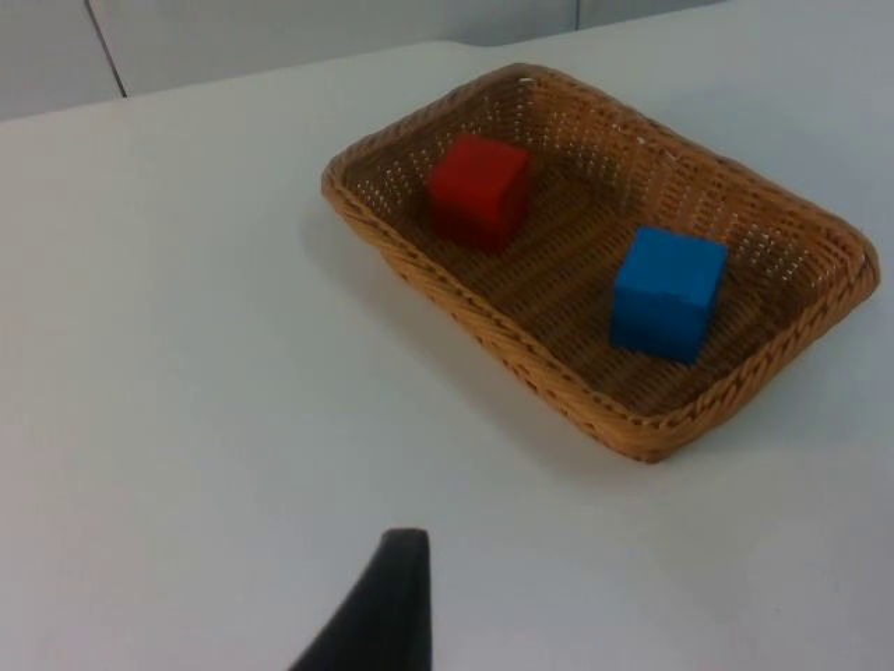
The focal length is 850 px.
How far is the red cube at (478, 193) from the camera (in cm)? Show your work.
Physical size ≈ 6.8 cm
Endpoints: (464, 243), (494, 140)
Size in the image = √((494 - 464)² + (243 - 140)²) = 107 px
Depth = focal length × physical size / size in the image = 850 × 6.8 / 107 = 54.0 cm
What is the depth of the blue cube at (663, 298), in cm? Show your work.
Physical size ≈ 6.8 cm
Endpoints: (649, 352), (680, 235)
Size in the image = √((680 - 649)² + (352 - 235)²) = 121 px
Depth = focal length × physical size / size in the image = 850 × 6.8 / 121 = 47.8 cm
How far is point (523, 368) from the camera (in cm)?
44.3
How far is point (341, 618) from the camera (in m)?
0.09
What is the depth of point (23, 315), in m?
0.56
